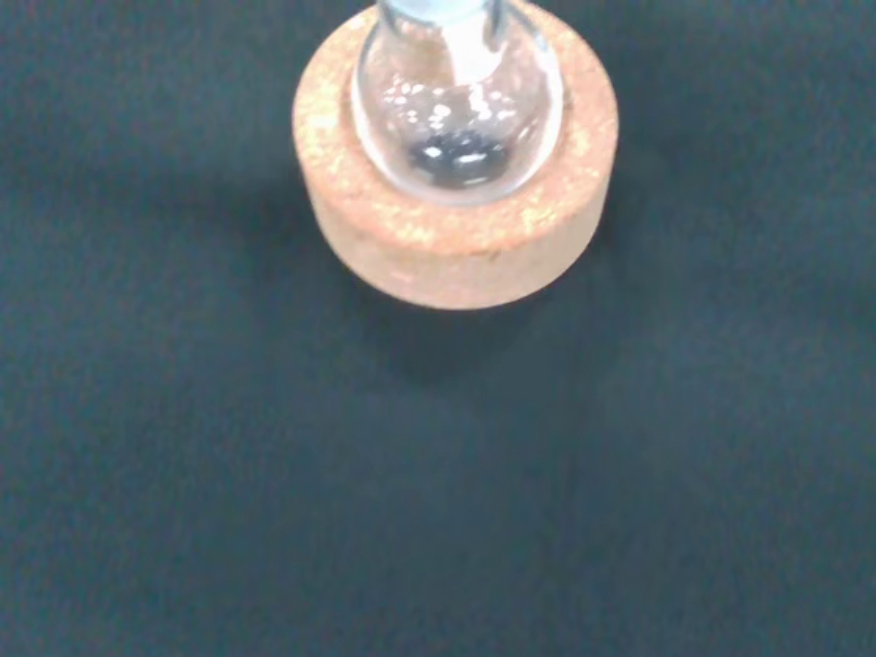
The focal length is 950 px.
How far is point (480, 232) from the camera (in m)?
0.211
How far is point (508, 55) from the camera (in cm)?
20.6
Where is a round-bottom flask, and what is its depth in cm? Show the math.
Location: (458, 90)
Endpoints: (351, 102), (563, 102)
Apparent size = 563 - 351 = 212 px
True size: about 4.8 cm
Distance from the camera = focal length * true size / apparent size = 950 * 4.8 / 212 = 21.5 cm
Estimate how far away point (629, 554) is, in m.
0.215
